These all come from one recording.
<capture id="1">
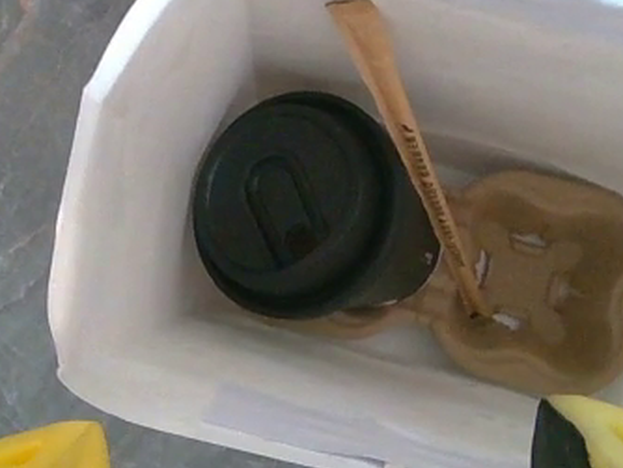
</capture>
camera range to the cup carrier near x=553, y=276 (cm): 40.4
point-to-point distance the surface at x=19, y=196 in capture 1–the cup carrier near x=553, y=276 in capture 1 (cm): 29.8
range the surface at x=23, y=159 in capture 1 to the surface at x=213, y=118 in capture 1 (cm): 17.7
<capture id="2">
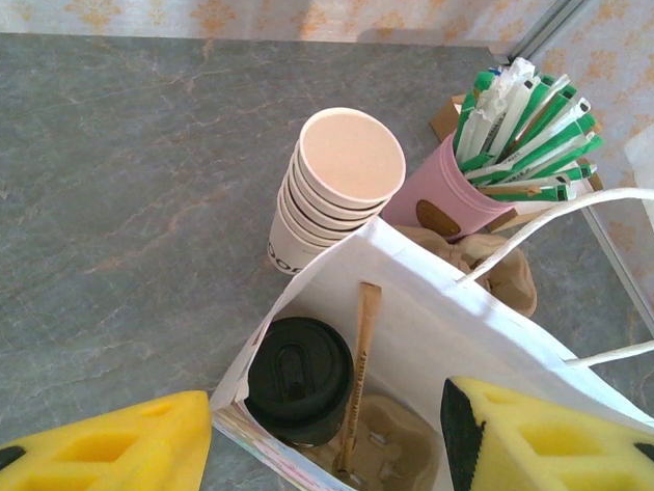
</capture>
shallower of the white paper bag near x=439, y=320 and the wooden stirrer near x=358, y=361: white paper bag
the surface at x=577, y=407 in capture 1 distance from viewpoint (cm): 8.9
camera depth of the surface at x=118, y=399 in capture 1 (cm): 14.8
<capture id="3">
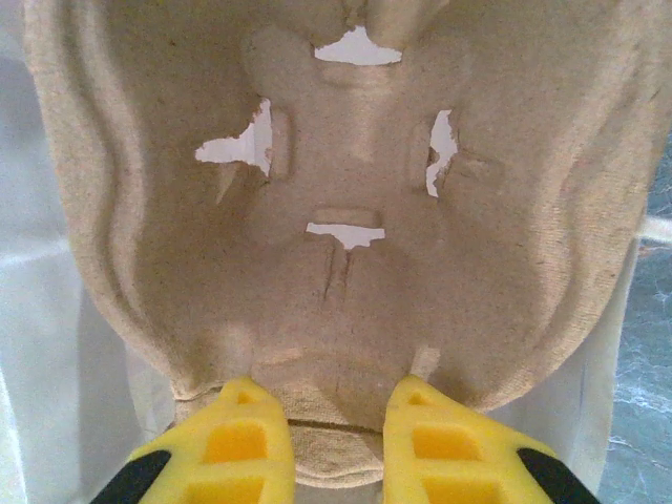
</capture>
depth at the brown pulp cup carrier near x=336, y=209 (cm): 11.5
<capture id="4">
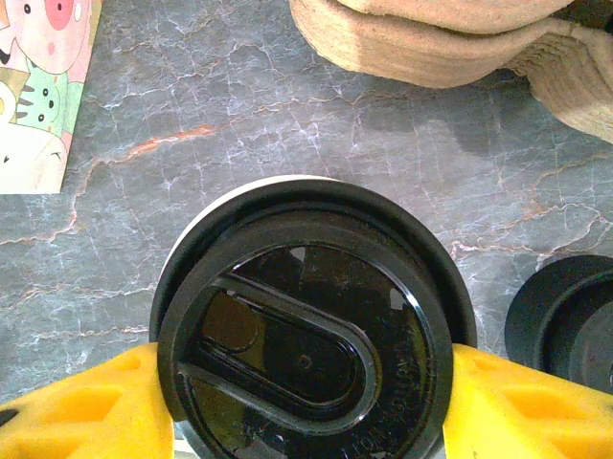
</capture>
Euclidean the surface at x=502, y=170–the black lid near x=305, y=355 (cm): 17.1
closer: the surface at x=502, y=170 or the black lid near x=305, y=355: black lid near x=305, y=355
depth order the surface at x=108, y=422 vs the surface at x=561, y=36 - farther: surface at x=561, y=36
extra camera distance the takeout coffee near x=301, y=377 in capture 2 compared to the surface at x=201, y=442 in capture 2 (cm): 20.2
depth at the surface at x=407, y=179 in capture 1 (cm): 27.6
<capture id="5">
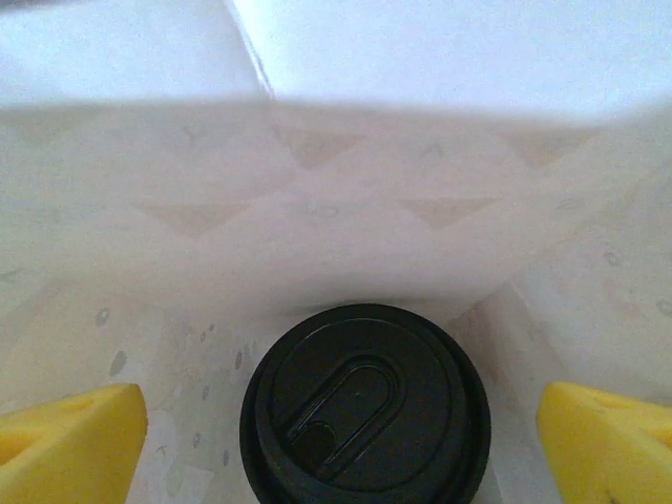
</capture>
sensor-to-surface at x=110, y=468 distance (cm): 8.0
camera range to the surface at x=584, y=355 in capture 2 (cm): 57.6
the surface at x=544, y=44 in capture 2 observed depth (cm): 80.8
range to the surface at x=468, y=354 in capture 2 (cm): 26.6
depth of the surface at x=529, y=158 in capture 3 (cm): 7.9
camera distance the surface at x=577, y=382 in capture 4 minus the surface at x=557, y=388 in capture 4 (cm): 9.8
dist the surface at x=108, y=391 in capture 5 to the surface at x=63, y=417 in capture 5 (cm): 1.1
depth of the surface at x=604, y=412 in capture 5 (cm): 7.4
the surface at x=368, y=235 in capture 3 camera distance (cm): 11.5
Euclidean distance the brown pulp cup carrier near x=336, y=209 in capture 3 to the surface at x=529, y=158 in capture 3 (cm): 5.3
